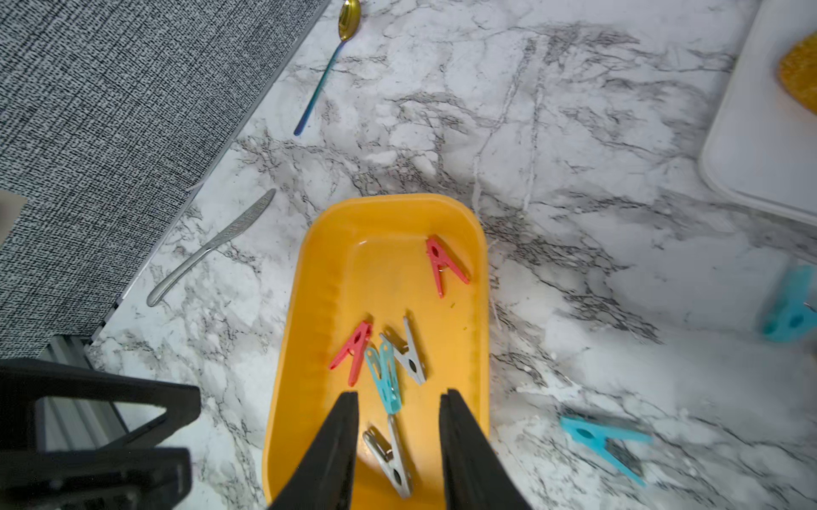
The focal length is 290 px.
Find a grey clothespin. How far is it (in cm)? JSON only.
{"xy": [389, 455], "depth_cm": 24.5}
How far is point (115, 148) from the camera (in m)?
0.403
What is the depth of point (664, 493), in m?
0.195
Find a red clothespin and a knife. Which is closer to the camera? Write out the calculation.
Red clothespin: at (353, 347), depth ≈ 27.4 cm
Knife: at (245, 220), depth ≈ 38.1 cm
Depths: 27.4 < 38.1
Closer to the camera: red clothespin
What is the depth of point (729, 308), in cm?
21.3
